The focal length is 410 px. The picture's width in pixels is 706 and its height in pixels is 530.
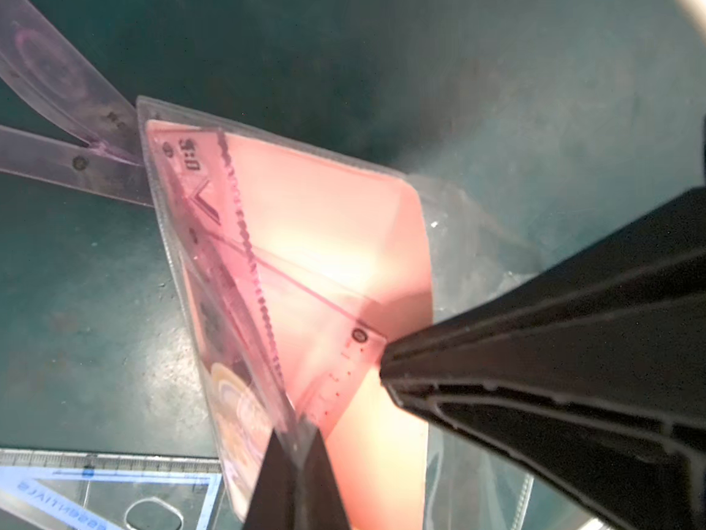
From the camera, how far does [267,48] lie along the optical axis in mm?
126

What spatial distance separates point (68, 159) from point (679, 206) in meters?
0.152

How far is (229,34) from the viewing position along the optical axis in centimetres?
11.9

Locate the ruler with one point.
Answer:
[351, 365]

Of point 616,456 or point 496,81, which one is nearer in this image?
point 616,456

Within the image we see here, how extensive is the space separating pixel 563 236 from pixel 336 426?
149 millimetres

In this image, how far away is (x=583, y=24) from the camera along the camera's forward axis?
17.2 cm

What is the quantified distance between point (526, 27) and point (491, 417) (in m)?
0.136

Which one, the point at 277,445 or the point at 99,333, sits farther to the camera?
the point at 99,333

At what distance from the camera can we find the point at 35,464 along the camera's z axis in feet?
0.457

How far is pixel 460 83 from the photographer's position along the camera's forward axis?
0.519 feet

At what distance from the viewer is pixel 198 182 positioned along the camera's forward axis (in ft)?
0.313

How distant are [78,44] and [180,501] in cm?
16.3

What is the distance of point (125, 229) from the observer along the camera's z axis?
12.6 cm

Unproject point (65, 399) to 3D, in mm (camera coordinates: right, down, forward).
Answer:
(-101, 44, 136)

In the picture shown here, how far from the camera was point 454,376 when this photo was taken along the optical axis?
0.098 meters

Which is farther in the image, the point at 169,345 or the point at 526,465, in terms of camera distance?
the point at 169,345

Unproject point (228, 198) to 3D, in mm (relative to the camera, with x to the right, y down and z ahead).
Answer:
(-31, -15, 97)
